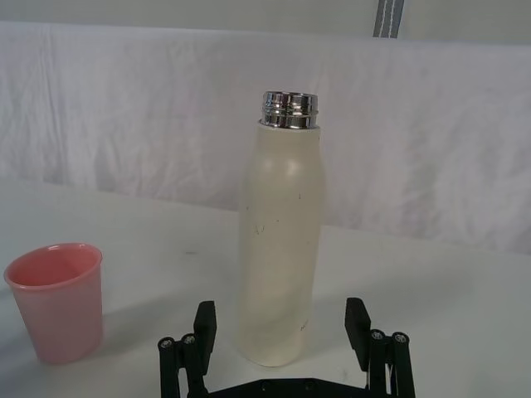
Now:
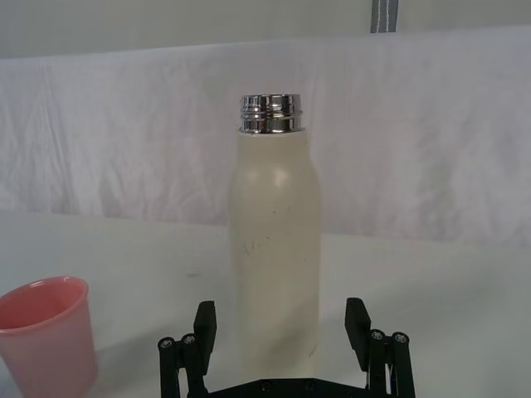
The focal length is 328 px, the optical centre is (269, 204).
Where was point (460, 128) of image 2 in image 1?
[448, 135]
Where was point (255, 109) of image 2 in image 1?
[277, 105]
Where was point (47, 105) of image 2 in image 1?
[47, 73]
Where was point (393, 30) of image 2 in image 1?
[395, 35]
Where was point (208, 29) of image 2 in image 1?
[215, 12]
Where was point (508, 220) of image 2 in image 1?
[482, 224]
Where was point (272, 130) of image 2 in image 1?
[290, 126]
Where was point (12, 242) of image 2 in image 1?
[7, 208]
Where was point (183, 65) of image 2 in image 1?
[190, 48]
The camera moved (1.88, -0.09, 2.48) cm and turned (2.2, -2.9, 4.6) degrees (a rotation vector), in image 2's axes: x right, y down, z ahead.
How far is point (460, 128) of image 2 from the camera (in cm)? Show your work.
Same point in image 1: (448, 135)
Lens distortion: small
Corrected for the turn = (448, 135) rotated by (-2.2, 2.9, -4.6) degrees = (463, 131)
Parallax in x = 463 - 460 = 3 px, too small to triangulate
Estimated depth ~ 49.3 cm
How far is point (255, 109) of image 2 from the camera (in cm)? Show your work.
Same point in image 1: (277, 105)
Lens distortion: small
Corrected for the turn = (277, 105) rotated by (-2.2, 2.9, -4.6) degrees = (286, 117)
Parallax in x = 286 - 255 = 31 px
Pixels from centre = 286 - 269 = 17 px
Depth = (focal length * move right - pixels from centre * move ahead) / parallax = (328 * 1.88 - 17 * 2.48) / 31 = (616.64 - 42.16) / 31 = 574.48 / 31 = 18.5 cm
